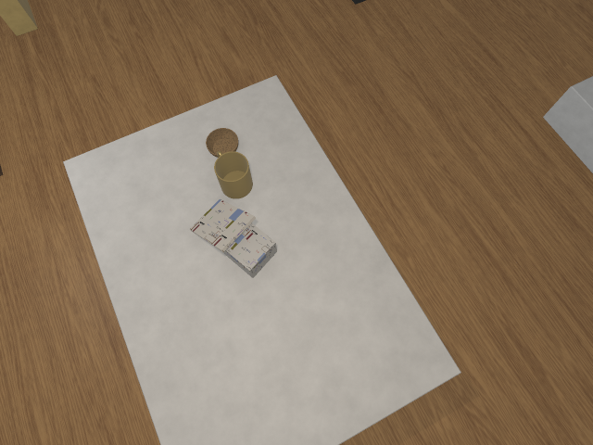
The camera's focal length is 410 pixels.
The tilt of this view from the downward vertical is 22°.
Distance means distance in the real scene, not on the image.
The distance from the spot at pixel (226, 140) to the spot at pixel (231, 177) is 12.7 cm.
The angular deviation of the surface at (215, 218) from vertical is 55°.
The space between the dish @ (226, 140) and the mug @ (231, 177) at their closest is 0.9 cm.
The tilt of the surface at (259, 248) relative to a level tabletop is 0°.
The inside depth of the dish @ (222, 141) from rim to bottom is 3.3 cm.
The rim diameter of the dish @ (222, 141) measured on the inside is 8.9 cm.
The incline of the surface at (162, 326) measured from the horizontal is 0°.
